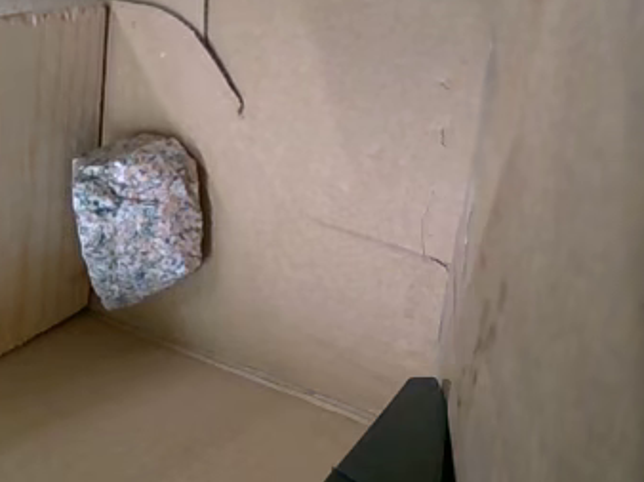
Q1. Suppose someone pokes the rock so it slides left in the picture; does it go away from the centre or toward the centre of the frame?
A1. away from the centre

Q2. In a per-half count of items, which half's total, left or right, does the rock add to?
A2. left

